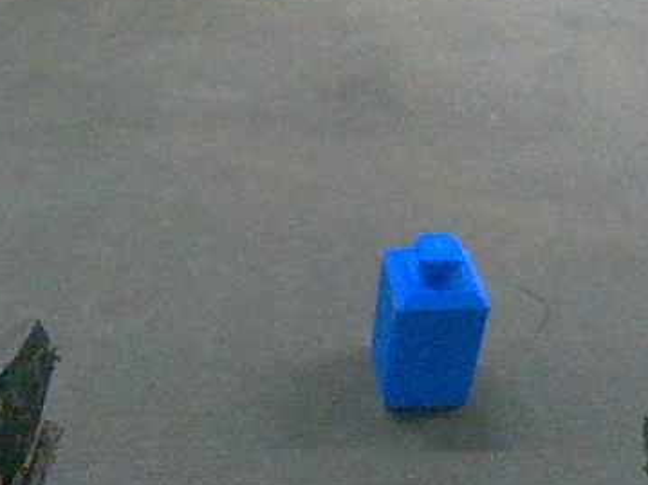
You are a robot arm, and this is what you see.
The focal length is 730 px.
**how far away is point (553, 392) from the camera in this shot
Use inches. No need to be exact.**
16in.

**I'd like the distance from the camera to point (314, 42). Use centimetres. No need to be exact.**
85cm.

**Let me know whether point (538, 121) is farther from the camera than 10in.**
Yes.

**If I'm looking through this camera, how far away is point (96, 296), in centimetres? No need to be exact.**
45cm.

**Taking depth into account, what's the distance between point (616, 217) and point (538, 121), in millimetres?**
170mm.

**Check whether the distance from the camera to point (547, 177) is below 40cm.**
No.

